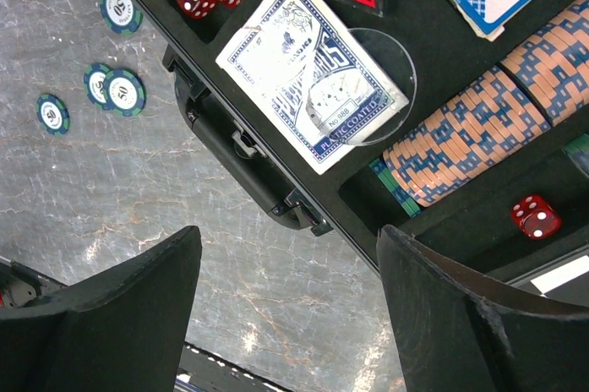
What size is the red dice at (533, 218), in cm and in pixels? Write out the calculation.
Real span ≈ 1.9 cm
Edges: (522, 231), (548, 204)
Span in pixels = √((548 - 522)² + (231 - 204)²) = 37 px
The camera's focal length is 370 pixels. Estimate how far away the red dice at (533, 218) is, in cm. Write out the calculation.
Depth = focal length × real span / span in pixels = 370 × 1.9 / 37 = 19.0 cm
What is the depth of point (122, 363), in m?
0.08
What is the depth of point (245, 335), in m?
0.37
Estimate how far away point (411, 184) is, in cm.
18.7
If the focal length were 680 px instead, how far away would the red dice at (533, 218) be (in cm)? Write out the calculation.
Depth = focal length × real span / span in pixels = 680 × 1.9 / 37 = 34.9 cm
